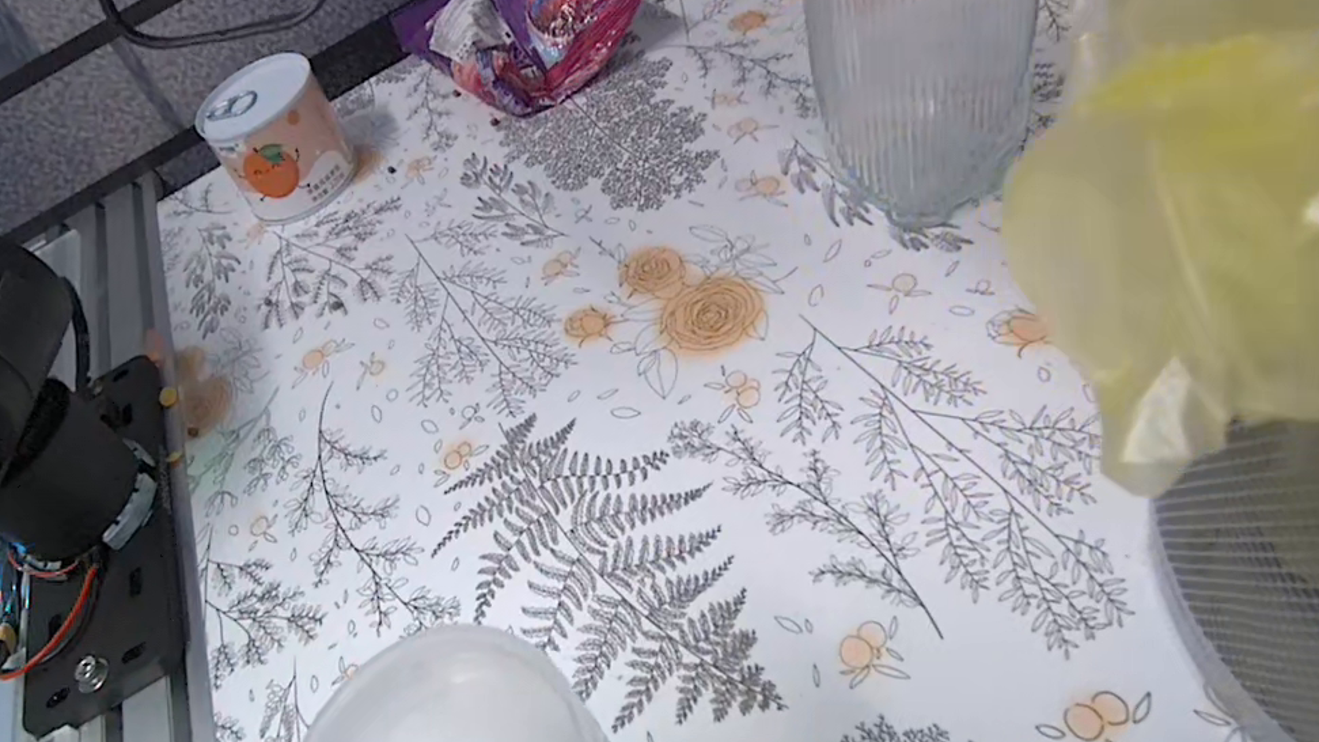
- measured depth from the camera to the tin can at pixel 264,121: 20.3 inches
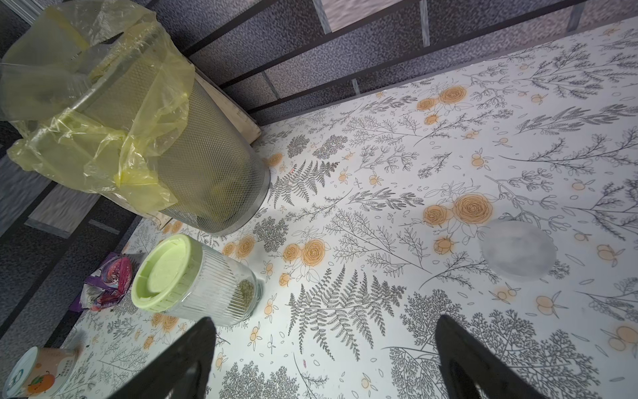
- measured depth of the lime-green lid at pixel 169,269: 9.9 inches
